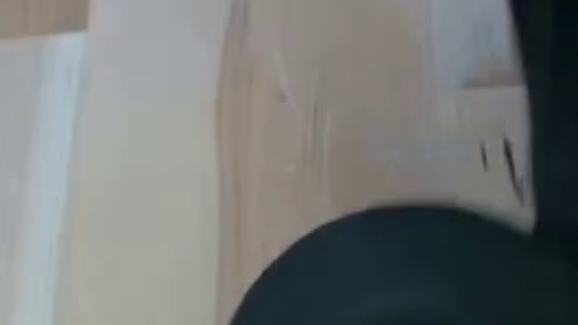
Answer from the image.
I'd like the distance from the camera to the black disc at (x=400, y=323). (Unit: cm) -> 11.2cm.
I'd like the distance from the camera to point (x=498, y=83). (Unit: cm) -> 16.2cm.
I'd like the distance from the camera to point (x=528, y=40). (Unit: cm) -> 12.6cm.
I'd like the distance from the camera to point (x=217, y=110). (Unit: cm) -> 17.4cm.
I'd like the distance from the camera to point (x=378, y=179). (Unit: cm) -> 15.8cm.
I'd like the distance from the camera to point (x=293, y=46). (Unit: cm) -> 17.7cm.
